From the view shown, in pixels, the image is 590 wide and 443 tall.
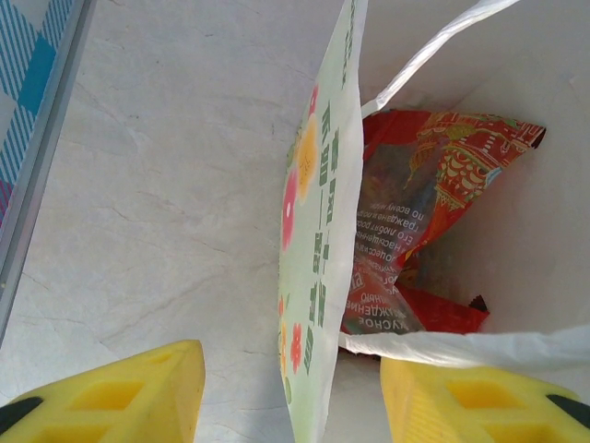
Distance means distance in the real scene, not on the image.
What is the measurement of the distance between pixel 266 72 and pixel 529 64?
277mm

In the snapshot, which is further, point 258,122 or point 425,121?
point 258,122

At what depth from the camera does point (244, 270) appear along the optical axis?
368 mm

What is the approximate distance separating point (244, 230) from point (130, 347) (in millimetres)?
159

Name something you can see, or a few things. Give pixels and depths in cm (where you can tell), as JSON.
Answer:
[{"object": "large red snack packet", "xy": [415, 203], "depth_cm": 22.1}, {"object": "cord handle", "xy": [479, 346]}]

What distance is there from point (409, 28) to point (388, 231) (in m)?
0.12

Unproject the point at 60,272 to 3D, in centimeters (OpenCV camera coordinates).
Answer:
(-22.8, 5.0, 35.7)

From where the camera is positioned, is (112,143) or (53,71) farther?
(53,71)

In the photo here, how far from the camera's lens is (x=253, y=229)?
1.231 feet

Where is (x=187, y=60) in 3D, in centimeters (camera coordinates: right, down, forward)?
(-11.5, -18.2, 40.4)

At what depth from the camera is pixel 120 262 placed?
1.188ft

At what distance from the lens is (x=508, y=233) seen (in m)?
0.23

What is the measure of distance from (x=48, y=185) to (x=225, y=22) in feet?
0.86

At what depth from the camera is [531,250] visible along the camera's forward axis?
0.707 feet

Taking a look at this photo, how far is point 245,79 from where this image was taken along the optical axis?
404 millimetres

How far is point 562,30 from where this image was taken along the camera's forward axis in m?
0.17

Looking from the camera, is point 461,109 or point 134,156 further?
point 134,156

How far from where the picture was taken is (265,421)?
1.129ft
